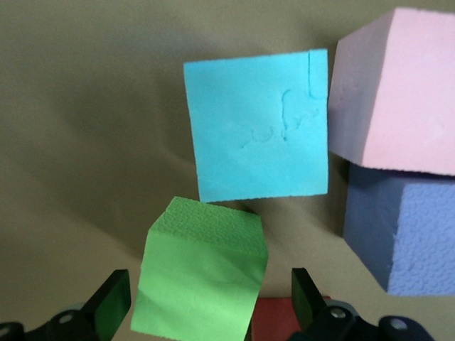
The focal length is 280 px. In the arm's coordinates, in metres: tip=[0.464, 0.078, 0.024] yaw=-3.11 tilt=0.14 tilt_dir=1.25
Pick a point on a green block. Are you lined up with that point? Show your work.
Green block: at (204, 262)
Spot straight below the gripper: (210, 271)
Offset right in the picture ≈ 0.001 m
Offset up in the picture ≈ 0.026 m
Picture right, in the arm's axes = (cos(yaw), sin(yaw)) = (cos(-3.11), sin(-3.11)) = (-1.000, -0.032)
Picture up, in the arm's axes = (-sin(yaw), cos(yaw)) = (0.032, -1.000)
Move = offset right × picture right + offset up × picture up = 0.001 × (-1.000, -0.032) + 0.026 × (0.032, -1.000) = (0.000, -0.026) m
New position = tip + move = (0.464, 0.078) + (0.000, -0.026) = (0.464, 0.052) m
Distance to move = √(0.000² + (-0.026)²) = 0.026 m
Lined up (within 0.02 m)? 0.026 ≥ 0.02, so no
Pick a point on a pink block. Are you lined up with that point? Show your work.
Pink block: at (392, 97)
Spot straight below the gripper: (210, 271)
Offset right in the picture ≈ 0.080 m
Offset up in the picture ≈ 0.099 m
Picture right, in the arm's axes = (cos(yaw), sin(yaw)) = (cos(-3.11), sin(-3.11)) = (-1.000, -0.032)
Picture up, in the arm's axes = (-sin(yaw), cos(yaw)) = (0.032, -1.000)
Move = offset right × picture right + offset up × picture up = 0.080 × (-1.000, -0.032) + 0.099 × (0.032, -1.000) = (-0.077, -0.102) m
New position = tip + move = (0.464, 0.078) + (-0.077, -0.102) = (0.387, -0.024) m
Distance to move = √((-0.077)² + (-0.102)²) = 0.128 m
Lined up (within 0.02 m)? 0.128 ≥ 0.02, so no
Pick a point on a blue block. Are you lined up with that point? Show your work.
Blue block: at (258, 108)
Spot straight below the gripper: (210, 271)
Offset right in the picture ≈ 0.026 m
Offset up in the picture ≈ 0.095 m
Picture right, in the arm's axes = (cos(yaw), sin(yaw)) = (cos(-3.11), sin(-3.11)) = (-1.000, -0.032)
Picture up, in the arm's axes = (-sin(yaw), cos(yaw)) = (0.032, -1.000)
Move = offset right × picture right + offset up × picture up = 0.026 × (-1.000, -0.032) + 0.095 × (0.032, -1.000) = (-0.023, -0.096) m
New position = tip + move = (0.464, 0.078) + (-0.023, -0.096) = (0.441, -0.018) m
Distance to move = √((-0.023)² + (-0.096)²) = 0.099 m
Lined up (within 0.02 m)? 0.099 ≥ 0.02, so no
